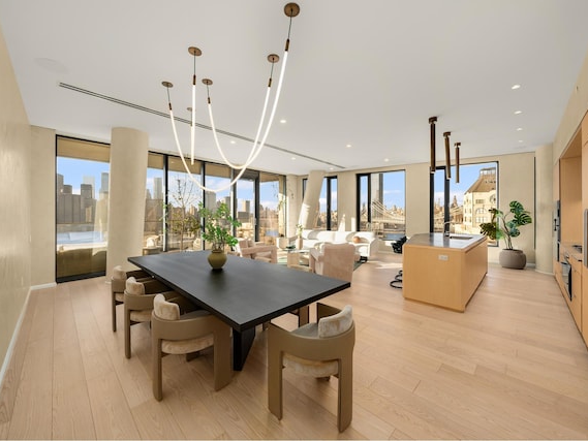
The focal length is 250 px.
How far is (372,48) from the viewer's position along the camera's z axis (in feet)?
8.02

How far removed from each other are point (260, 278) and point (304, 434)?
1231 mm

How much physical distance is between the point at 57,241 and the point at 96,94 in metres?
3.33

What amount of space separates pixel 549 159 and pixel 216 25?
728 centimetres

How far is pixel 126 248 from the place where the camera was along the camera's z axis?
4.82 m

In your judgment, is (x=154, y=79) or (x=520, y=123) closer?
(x=154, y=79)

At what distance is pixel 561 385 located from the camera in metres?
2.00

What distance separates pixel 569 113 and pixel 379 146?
3.11 metres

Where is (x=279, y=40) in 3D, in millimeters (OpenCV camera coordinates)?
(-133, -1682, 2356)

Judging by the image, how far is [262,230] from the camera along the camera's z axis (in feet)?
31.0

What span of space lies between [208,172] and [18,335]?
5.39 meters

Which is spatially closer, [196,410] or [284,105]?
[196,410]

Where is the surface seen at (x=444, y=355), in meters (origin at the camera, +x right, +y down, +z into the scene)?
(1.46, 1.31, 2.42)

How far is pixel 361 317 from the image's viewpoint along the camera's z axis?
3317 mm

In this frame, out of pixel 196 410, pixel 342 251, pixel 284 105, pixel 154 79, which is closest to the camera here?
pixel 196 410

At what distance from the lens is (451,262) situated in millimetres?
3584

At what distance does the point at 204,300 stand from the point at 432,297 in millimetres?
3352

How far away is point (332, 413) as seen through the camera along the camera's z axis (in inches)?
67.9

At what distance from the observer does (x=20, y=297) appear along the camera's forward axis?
3.20m

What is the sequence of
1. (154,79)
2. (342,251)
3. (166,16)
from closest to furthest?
1. (166,16)
2. (154,79)
3. (342,251)

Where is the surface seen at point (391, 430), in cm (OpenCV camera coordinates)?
(62, 133, 160)

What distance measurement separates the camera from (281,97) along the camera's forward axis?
3542 millimetres

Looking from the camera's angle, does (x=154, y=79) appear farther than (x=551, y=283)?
No
